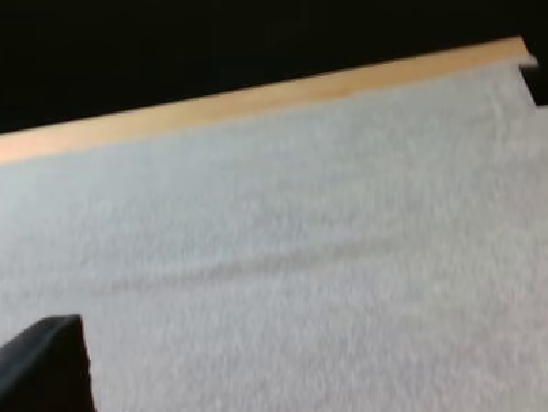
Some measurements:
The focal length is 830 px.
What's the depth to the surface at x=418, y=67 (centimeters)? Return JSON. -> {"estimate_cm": 83.3}
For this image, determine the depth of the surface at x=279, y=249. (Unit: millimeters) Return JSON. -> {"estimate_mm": 658}
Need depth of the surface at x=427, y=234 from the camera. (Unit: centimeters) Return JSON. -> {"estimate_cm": 63.1}
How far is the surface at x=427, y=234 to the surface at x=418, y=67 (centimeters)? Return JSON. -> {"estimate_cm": 26.2}
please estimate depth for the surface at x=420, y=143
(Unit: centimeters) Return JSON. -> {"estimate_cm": 72.4}
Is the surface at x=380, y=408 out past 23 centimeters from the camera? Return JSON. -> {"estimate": true}
